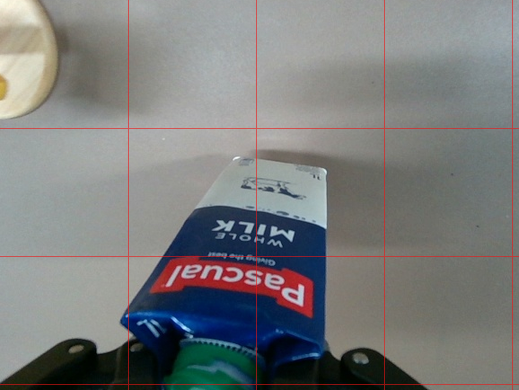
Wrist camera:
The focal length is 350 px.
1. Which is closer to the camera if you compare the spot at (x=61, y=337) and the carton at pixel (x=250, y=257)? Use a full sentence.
Weighing the spot at (x=61, y=337) against the carton at pixel (x=250, y=257) for camera distance, the nearer is the carton at pixel (x=250, y=257).
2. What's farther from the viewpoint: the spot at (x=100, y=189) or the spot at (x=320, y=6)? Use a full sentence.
When the spot at (x=100, y=189) and the spot at (x=320, y=6) are compared by camera distance, the farther is the spot at (x=100, y=189).
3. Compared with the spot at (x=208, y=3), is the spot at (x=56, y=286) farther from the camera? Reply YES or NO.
YES
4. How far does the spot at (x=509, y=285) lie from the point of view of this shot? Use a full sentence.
In camera coordinates, the spot at (x=509, y=285) has a depth of 341 millimetres.
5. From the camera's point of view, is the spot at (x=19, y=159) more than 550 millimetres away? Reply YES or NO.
NO
